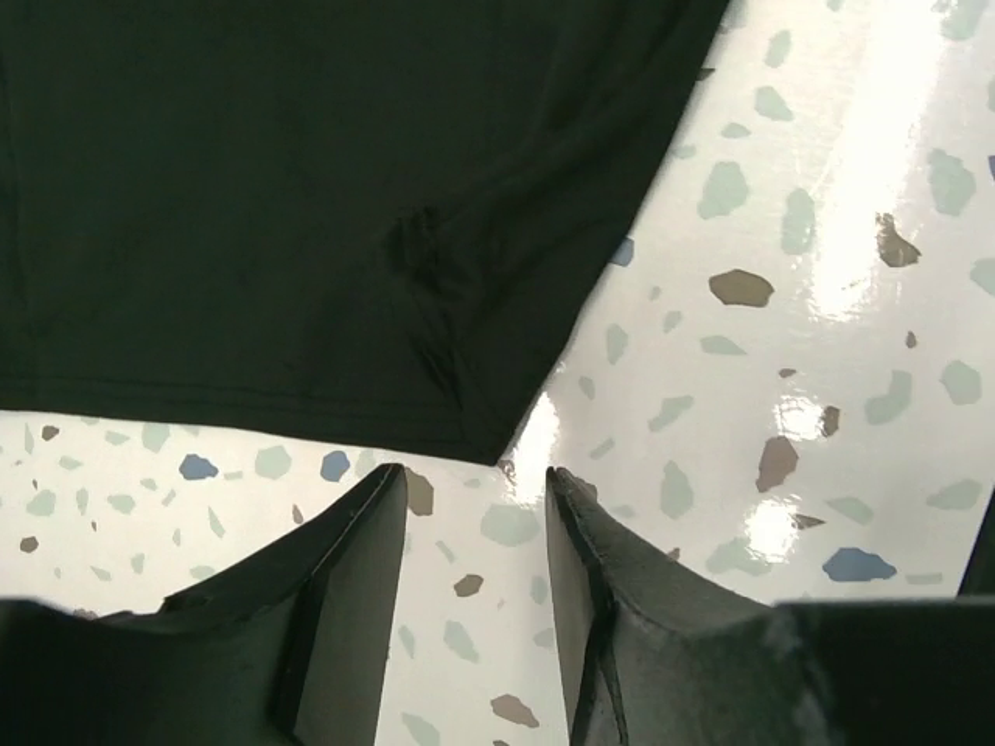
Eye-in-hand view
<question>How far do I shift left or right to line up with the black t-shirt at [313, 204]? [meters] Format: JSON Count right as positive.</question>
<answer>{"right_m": -0.070}</answer>
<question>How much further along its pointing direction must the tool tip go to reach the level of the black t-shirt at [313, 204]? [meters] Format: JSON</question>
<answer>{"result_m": 0.138}</answer>
